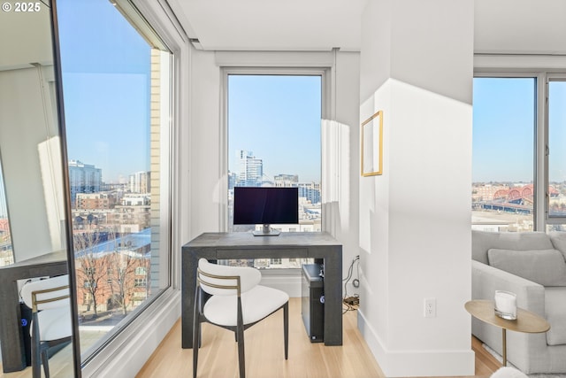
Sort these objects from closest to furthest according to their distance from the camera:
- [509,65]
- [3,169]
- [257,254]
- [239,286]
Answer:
[3,169]
[239,286]
[257,254]
[509,65]

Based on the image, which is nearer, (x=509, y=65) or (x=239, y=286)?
(x=239, y=286)

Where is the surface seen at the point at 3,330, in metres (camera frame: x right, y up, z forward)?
(-0.88, -0.45, 0.96)

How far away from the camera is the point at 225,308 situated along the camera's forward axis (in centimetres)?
193

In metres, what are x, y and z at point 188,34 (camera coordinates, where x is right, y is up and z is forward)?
(-0.91, 1.50, 2.96)

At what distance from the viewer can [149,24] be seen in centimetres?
237

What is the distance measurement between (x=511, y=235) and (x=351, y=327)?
1.66 metres

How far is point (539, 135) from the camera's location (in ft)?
11.1

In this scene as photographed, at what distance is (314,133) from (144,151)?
5.92 ft

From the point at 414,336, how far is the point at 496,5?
2.59m

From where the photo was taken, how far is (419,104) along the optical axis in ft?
6.47

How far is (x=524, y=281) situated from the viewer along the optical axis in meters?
2.02

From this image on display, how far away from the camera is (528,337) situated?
1903mm

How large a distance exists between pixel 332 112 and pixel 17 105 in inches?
107

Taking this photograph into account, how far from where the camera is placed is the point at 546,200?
133 inches

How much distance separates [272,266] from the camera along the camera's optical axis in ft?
11.2

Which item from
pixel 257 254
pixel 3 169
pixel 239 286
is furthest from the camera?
pixel 257 254

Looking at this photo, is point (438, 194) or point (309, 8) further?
point (309, 8)

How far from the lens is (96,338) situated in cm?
174

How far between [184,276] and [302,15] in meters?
2.31

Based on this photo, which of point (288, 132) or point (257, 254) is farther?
point (288, 132)

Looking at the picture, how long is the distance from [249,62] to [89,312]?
2680 millimetres

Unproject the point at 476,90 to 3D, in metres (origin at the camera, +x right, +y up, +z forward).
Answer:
(2.15, 1.09, 3.40)
